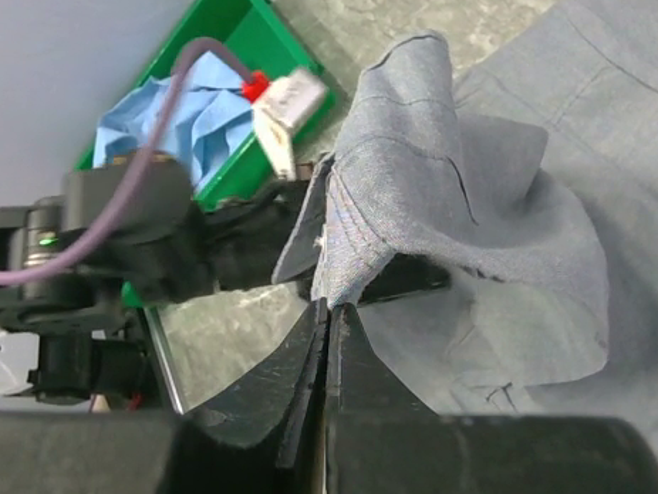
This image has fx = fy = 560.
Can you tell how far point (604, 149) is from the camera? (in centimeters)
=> approx. 39 cm
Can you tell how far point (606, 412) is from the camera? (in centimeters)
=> approx. 36 cm
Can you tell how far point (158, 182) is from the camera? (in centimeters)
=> approx. 30 cm
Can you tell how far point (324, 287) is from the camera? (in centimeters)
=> approx. 15 cm
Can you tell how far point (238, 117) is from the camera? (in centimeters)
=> approx. 59 cm
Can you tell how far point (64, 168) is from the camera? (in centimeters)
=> approx. 78 cm
